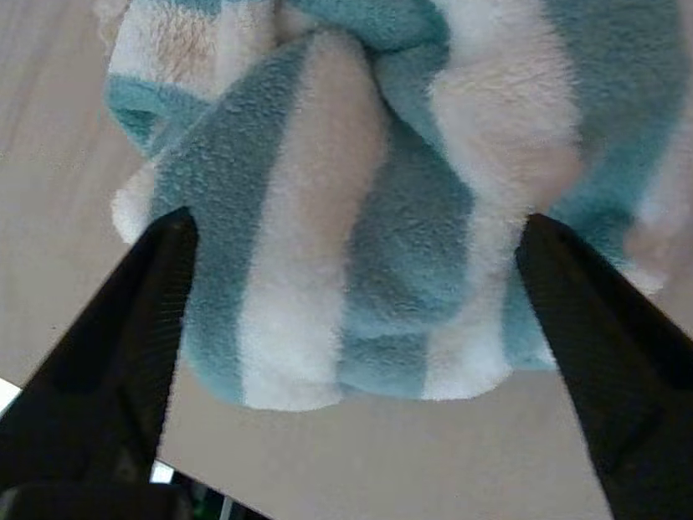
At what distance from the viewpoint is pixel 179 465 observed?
23.9 cm

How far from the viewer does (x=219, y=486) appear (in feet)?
0.762

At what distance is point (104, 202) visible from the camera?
0.235 metres

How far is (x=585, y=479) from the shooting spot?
0.196 meters
